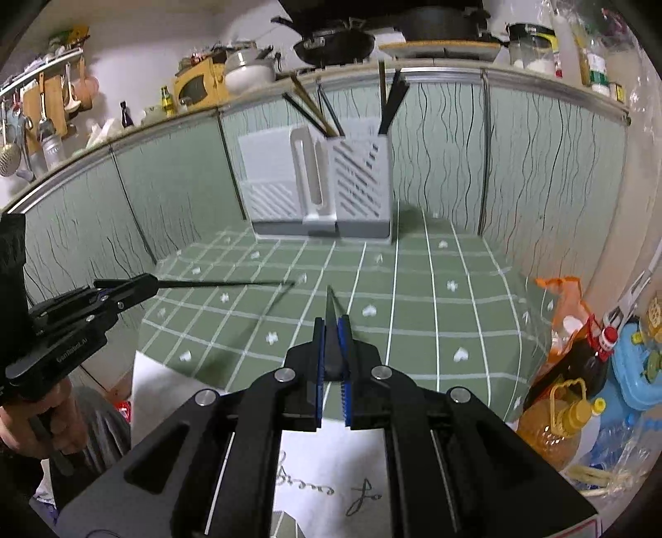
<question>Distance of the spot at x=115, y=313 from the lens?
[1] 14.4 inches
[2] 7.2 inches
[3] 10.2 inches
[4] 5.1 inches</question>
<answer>4</answer>
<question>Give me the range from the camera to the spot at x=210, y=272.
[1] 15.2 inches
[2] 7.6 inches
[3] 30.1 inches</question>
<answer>1</answer>
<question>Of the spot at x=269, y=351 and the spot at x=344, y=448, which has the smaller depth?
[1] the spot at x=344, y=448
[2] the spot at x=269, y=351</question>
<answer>1</answer>
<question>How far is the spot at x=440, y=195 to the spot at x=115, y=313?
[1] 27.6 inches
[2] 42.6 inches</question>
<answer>1</answer>
